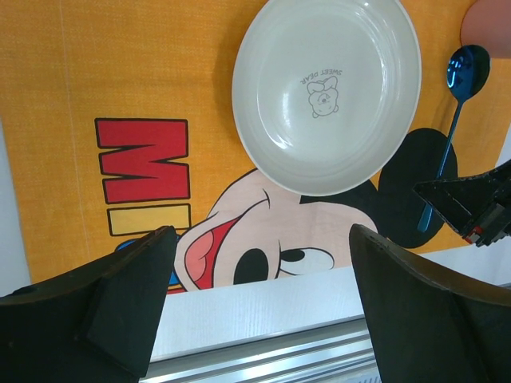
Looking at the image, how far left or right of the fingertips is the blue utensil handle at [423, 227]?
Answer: Right: 22.1 centimeters
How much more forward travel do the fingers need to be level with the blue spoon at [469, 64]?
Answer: 24.3 centimeters
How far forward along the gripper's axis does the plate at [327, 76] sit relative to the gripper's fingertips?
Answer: 20.1 centimeters
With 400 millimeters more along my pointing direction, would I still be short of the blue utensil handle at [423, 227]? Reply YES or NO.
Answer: NO
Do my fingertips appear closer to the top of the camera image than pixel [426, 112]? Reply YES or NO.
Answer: NO
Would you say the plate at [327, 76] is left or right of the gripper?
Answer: Right
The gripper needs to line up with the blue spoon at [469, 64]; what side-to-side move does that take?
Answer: Right: 22.5 centimeters
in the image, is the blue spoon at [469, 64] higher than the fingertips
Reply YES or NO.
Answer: YES
